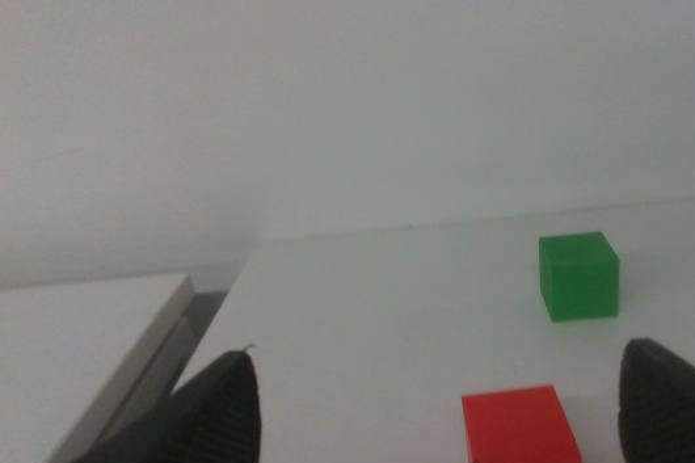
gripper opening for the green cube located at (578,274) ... 60 millimetres
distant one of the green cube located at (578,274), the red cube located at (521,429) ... the green cube
